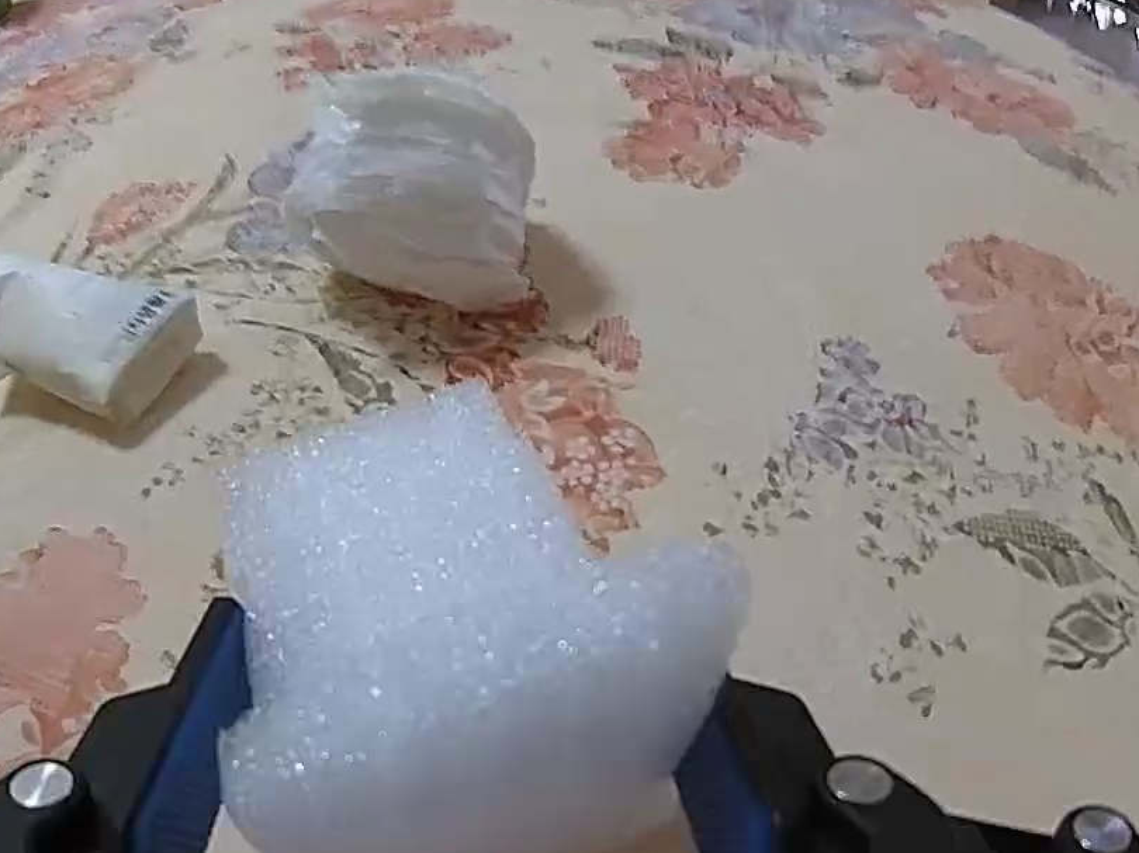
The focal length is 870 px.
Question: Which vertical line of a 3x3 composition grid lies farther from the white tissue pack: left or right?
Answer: right

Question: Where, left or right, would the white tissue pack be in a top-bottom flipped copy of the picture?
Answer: left

